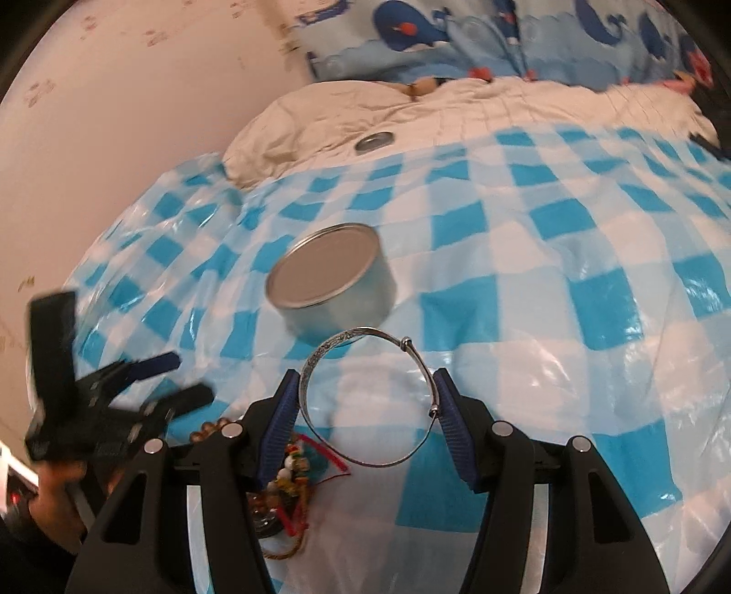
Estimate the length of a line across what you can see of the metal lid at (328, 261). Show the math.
Physical size: about 10.0 cm
Edge pixels: (267, 297), (377, 234)
Size in pixels = sqrt((377 - 267)^2 + (297 - 234)^2) = 127 px
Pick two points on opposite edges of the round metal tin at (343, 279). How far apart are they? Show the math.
Physical size: about 9.1 cm
Edge pixels: (273, 305), (387, 264)
Size in pixels = sqrt((387 - 273)^2 + (305 - 264)^2) = 121 px
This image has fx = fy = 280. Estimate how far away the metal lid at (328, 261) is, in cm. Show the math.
Depth = focal length * physical size / size in pixels = 280 * 10.0 / 127 = 22.0 cm
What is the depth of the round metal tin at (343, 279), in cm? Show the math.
Depth = focal length * physical size / size in pixels = 280 * 9.1 / 121 = 21.1 cm
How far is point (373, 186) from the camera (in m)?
0.41
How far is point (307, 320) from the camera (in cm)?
20.1
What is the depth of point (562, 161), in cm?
27.0
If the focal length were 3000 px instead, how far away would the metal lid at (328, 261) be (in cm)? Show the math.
Depth = focal length * physical size / size in pixels = 3000 * 10.0 / 127 = 236.2 cm
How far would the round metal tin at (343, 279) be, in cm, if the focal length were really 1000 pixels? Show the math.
Depth = focal length * physical size / size in pixels = 1000 * 9.1 / 121 = 75.2 cm
